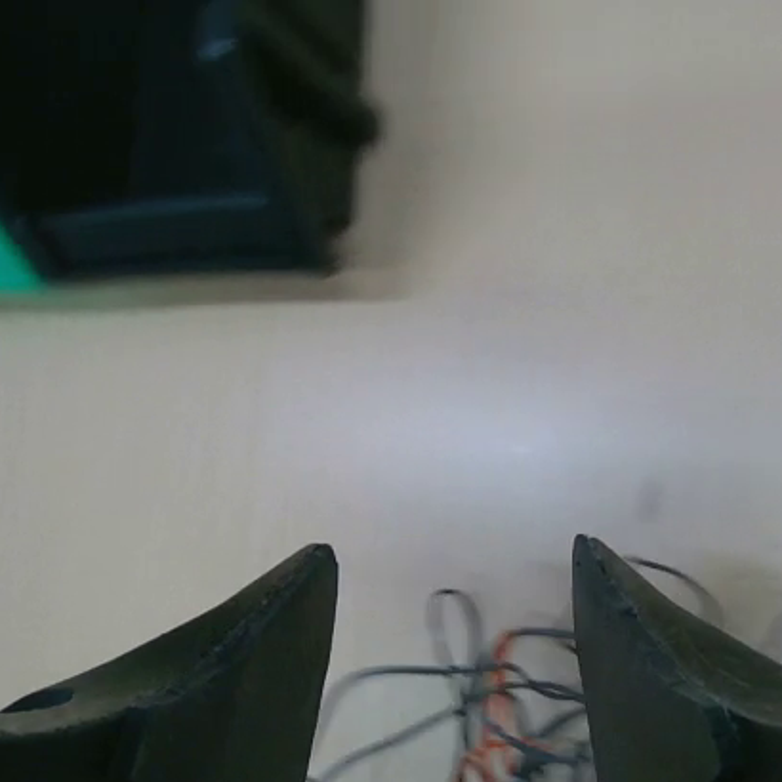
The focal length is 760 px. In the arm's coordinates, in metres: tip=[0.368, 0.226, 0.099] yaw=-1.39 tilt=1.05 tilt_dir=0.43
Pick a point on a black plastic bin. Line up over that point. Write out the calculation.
Black plastic bin: pixel (134, 134)
Spot straight below the gripper: (565, 558)
Offset right in the picture ≈ -0.162 m
Offset up in the picture ≈ 0.162 m
Picture right, in the arm's axes = (cos(yaw), sin(yaw)) = (cos(-1.39), sin(-1.39)) = (0.180, -0.984)
Picture up, in the arm's axes = (-sin(yaw), cos(yaw)) = (0.984, 0.180)
Move = offset right · picture right + offset up · picture up = -0.162 · (0.180, -0.984) + 0.162 · (0.984, 0.180) = (0.130, 0.189) m
Goal = tip + move = (0.368, 0.226) + (0.130, 0.189) = (0.498, 0.415) m
Distance to move = √(0.130² + 0.189²) = 0.229 m
Lined up before the move (within 0.02 m)? 0.229 ≥ 0.02, so no
